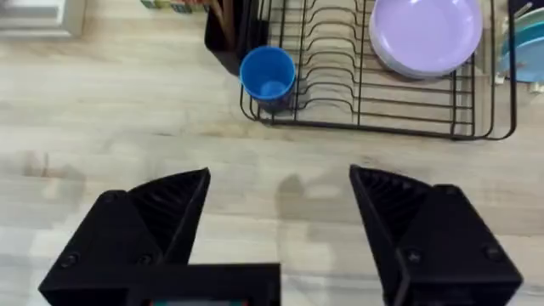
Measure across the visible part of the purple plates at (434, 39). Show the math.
Actual span ~ 17.2 cm
Edge pixels: (371, 39), (480, 39)
Apparent span = 480 - 371 = 109 px
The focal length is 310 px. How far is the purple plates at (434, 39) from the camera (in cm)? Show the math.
Depth = focal length * actual span / apparent span = 310 * 17.2 / 109 = 48.9 cm
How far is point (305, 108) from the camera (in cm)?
56.1
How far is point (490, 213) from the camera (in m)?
0.515
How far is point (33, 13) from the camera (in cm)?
57.5
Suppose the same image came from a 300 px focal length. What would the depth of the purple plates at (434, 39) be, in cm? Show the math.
Depth = focal length * actual span / apparent span = 300 * 17.2 / 109 = 47.3 cm
